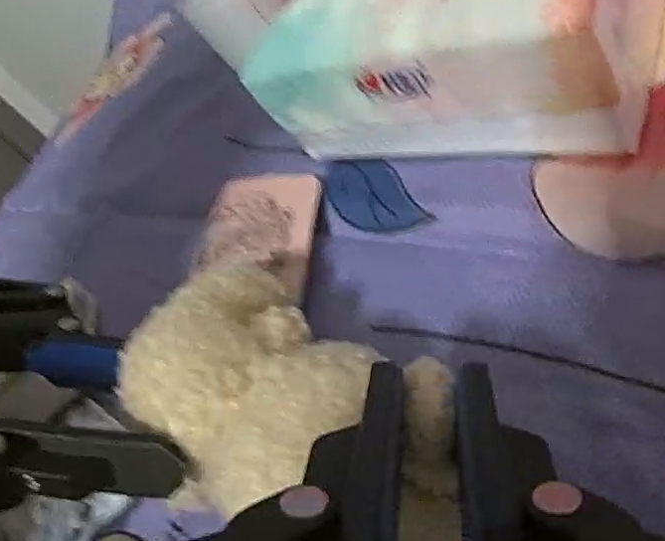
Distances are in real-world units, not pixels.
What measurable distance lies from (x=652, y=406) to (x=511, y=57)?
0.088 meters

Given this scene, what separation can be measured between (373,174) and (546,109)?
0.073m

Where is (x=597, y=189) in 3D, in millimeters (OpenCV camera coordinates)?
(69, -21, 150)

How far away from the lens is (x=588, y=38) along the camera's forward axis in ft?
0.409

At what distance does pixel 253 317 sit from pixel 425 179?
0.229 feet

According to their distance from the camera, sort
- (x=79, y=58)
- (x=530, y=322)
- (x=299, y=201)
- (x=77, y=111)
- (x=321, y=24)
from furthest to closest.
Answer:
(x=79, y=58) → (x=77, y=111) → (x=299, y=201) → (x=321, y=24) → (x=530, y=322)

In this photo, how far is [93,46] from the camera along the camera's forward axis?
99.3cm

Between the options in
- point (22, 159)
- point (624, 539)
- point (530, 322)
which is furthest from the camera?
point (22, 159)

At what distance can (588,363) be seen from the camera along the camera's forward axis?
131 mm

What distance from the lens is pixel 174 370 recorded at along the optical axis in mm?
155

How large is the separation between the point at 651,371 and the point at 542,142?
72 mm

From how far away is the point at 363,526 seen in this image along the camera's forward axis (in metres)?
0.083

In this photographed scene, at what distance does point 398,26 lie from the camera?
16.0 centimetres

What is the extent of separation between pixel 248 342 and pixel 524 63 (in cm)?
9.9

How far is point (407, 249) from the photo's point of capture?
0.186 m

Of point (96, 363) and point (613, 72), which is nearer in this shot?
point (613, 72)

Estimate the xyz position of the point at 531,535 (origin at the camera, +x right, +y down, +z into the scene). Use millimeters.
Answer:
(27, 38, 78)

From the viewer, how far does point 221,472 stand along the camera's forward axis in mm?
142

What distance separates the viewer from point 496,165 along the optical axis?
17.6 cm

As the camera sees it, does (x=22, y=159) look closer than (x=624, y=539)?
No

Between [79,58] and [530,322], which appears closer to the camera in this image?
[530,322]

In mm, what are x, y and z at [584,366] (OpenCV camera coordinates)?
(57, 23, 132)

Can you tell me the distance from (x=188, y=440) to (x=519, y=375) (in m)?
0.084
